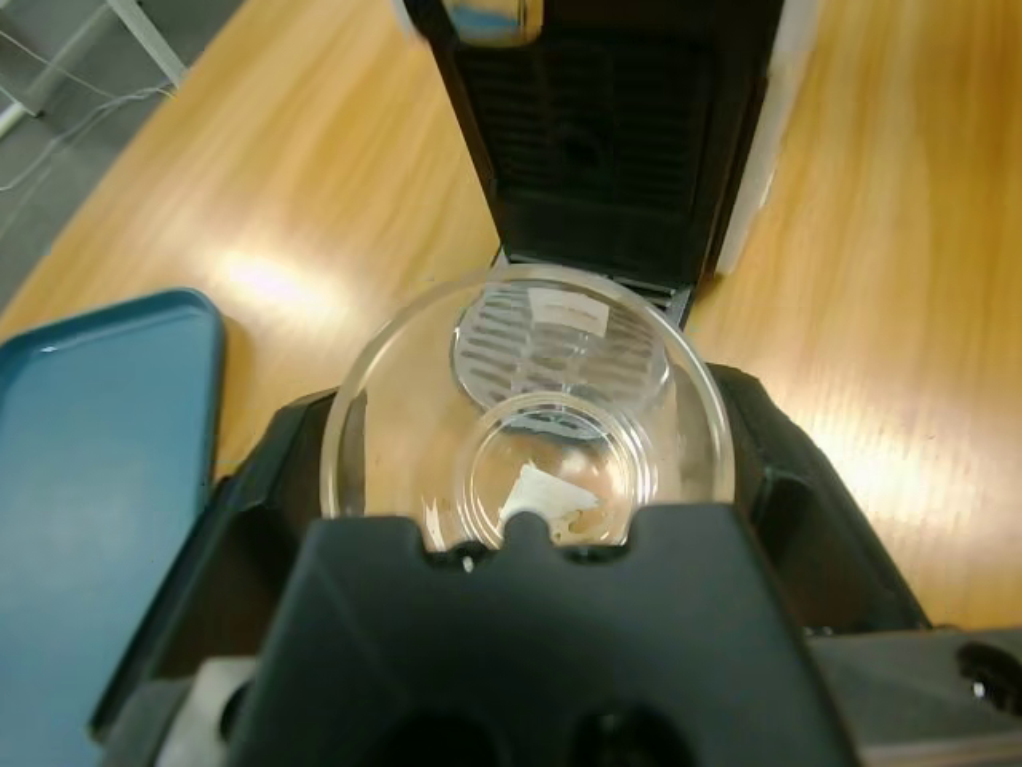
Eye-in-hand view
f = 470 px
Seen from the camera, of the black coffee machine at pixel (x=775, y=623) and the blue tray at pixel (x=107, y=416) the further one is the blue tray.
